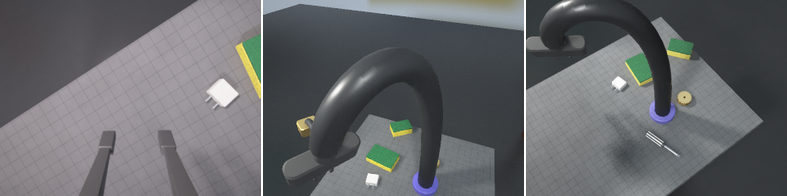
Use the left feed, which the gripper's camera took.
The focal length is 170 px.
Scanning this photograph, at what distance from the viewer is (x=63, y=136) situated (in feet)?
1.204

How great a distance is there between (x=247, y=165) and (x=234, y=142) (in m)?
0.051

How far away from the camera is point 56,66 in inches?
42.69

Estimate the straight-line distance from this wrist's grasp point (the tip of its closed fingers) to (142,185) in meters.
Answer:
0.274

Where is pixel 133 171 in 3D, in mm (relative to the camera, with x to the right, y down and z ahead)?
(5, 151, 357)

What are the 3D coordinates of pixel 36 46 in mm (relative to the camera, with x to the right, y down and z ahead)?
(-592, -326, 1092)

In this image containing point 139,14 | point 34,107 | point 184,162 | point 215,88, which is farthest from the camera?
point 139,14

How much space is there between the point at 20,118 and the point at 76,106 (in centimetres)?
12.8

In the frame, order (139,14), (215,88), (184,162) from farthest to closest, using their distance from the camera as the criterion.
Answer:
(139,14)
(184,162)
(215,88)

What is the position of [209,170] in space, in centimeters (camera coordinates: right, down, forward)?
(15.6, 14.5, 34.4)

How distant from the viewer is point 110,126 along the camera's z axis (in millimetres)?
358

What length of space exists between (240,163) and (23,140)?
45.1 cm

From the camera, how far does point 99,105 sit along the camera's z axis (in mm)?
359

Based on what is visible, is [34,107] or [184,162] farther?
[34,107]

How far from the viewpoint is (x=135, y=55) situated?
1.147ft

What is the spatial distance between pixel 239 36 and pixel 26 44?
118.1 centimetres

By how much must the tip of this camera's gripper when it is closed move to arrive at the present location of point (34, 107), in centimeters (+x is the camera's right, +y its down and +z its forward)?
(-21.0, -0.7, 24.2)

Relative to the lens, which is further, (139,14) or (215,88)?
(139,14)

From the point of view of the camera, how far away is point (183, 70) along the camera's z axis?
342mm

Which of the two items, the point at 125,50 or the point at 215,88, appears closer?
the point at 215,88

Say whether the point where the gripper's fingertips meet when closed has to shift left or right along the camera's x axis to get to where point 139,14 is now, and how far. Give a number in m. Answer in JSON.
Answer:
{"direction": "right", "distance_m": 0.048}

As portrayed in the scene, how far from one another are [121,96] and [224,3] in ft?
0.880

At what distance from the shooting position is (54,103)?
0.367 metres

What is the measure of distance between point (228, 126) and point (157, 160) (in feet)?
0.509

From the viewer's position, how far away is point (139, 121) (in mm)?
353

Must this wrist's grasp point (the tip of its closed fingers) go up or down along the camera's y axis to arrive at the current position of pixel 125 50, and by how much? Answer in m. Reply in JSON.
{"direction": "up", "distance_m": 0.123}

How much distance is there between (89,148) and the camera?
0.363 metres
